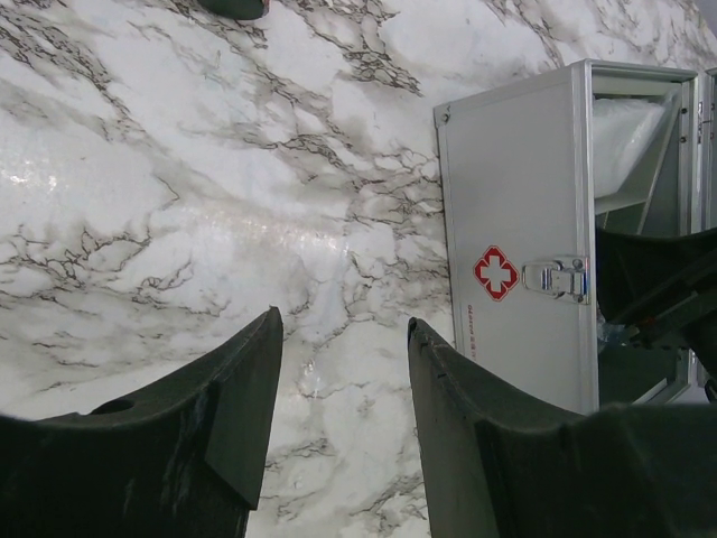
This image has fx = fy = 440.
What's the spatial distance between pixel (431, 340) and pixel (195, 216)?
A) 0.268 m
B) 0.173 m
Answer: B
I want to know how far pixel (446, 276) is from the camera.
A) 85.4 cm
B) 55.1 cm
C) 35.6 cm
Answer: C
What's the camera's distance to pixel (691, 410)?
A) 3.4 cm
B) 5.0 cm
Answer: A
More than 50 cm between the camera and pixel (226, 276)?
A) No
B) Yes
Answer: A
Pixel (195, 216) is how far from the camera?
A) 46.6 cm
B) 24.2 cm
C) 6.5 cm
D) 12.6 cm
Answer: B
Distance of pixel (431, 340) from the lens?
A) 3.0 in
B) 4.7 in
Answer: B
